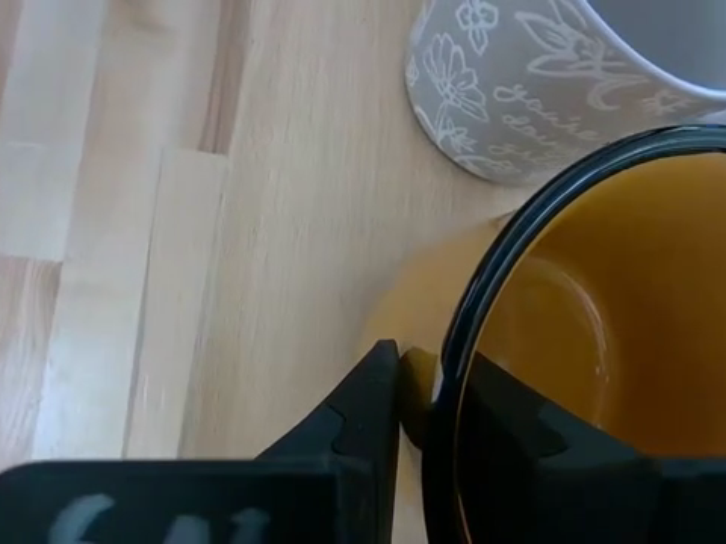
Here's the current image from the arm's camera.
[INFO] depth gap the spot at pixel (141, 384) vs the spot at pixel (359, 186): 99 millimeters
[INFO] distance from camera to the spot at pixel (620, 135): 138 millimeters
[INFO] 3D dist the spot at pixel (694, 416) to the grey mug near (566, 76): 99 millimeters
